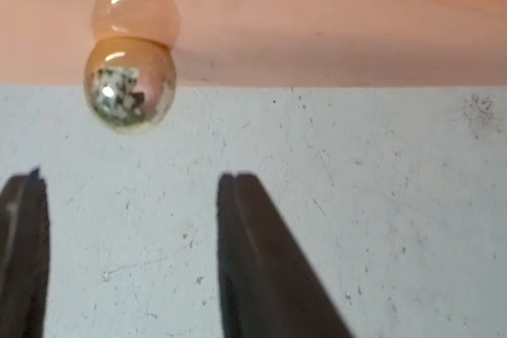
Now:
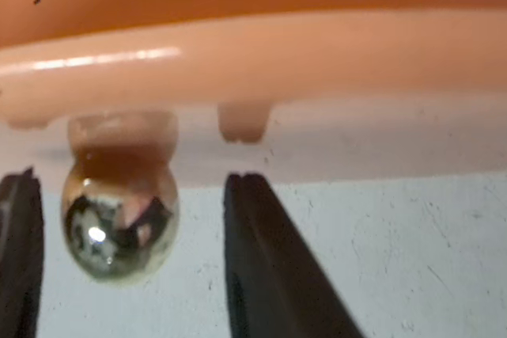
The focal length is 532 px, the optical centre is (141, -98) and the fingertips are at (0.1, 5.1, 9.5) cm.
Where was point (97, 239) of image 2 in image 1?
[112, 97]
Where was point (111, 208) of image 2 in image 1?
[130, 75]
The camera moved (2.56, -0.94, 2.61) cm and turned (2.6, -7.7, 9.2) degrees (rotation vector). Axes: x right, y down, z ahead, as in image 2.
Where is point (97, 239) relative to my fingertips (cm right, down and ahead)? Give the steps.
Same point in image 1: (112, 97)
Lens distortion: small
Corrected for the turn = (112, 97) rotated by (-2.6, 7.7, -9.2) degrees = (218, 122)
Disparity in x = 218 - 97 = 121 px
Pixels from centre = 218 - 141 = 77 px
Depth = (focal length * move right - pixels from centre * move ahead) / disparity = (532 * 2.56 - 77 * 2.61) / 121 = (1361.92 - 200.97) / 121 = 1160.95 / 121 = 9.6 cm
Right of the camera: about -0.8 cm
Down from the camera: about 5.7 cm
From the fingertips = (right, down, depth) - fingertips = (-0.8, 5.7, 9.6) - (0.1, 5.1, 9.5) = (-0.9, 0.6, 0.1) cm
Between the fingers? yes
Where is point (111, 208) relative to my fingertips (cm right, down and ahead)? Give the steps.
Same point in image 1: (130, 75)
Lens distortion: small
Corrected for the turn = (130, 75) rotated by (-2.6, 7.7, -9.2) degrees = (232, 98)
Disparity in x = 232 - 111 = 121 px
Pixels from centre = 232 - 141 = 91 px
Depth = (focal length * move right - pixels from centre * move ahead) / disparity = (532 * 2.56 - 91 * 2.61) / 121 = (1361.92 - 237.51) / 121 = 1124.41 / 121 = 9.3 cm
Right of the camera: about -0.5 cm
Down from the camera: about 5.0 cm
From the fingertips = (right, down, depth) - fingertips = (-0.5, 5.0, 9.3) - (0.1, 5.1, 9.5) = (-0.6, -0.1, -0.2) cm
Between the fingers? yes
